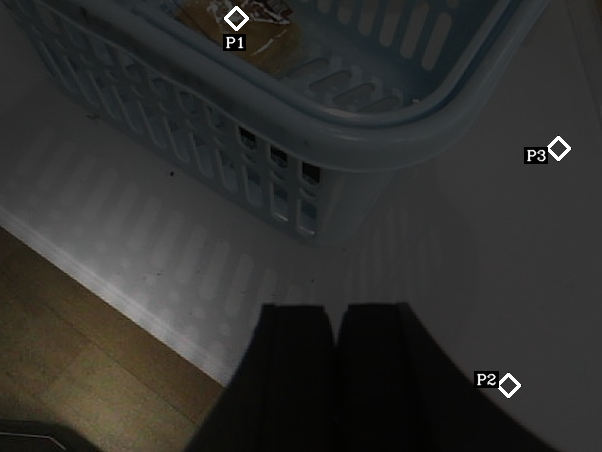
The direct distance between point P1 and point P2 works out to 31 cm.
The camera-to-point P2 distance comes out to 37 cm.
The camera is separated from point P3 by 46 cm.
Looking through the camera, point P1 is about 41 cm away.
